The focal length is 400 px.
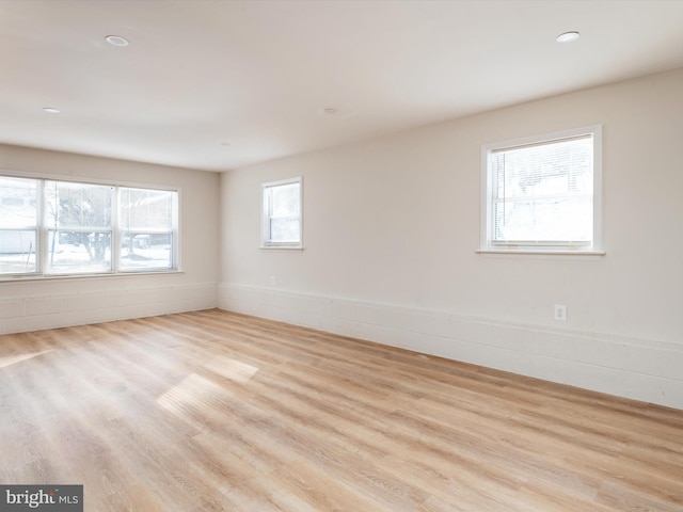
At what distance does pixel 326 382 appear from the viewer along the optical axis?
346 centimetres

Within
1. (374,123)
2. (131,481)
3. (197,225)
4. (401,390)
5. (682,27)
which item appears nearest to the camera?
(131,481)

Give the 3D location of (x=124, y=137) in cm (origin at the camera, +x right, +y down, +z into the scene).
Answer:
(-266, -146, 484)

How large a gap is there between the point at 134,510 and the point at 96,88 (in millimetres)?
3201

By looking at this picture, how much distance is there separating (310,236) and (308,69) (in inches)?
116

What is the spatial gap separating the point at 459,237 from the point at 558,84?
1.61m

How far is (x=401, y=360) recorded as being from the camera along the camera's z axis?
4.14 metres

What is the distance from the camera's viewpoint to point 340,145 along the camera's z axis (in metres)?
5.30

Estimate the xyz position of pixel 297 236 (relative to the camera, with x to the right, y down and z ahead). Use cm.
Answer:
(-68, -30, 604)

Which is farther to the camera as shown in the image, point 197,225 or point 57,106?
point 197,225

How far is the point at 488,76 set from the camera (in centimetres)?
311

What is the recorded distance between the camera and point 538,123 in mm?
3615

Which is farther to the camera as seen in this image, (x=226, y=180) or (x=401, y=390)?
(x=226, y=180)

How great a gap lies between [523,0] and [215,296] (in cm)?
656

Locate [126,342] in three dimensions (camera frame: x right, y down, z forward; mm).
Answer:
(-2601, 1052, 4781)

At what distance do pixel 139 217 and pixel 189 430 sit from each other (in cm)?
490

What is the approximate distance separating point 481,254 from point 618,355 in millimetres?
1407

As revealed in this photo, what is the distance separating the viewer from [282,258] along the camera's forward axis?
616 cm

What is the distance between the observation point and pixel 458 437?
2482mm

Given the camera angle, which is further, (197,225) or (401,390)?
(197,225)

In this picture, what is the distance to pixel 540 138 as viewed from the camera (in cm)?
359

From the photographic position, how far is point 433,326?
14.2 feet

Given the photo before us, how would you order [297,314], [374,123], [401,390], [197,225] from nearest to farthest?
[401,390] → [374,123] → [297,314] → [197,225]
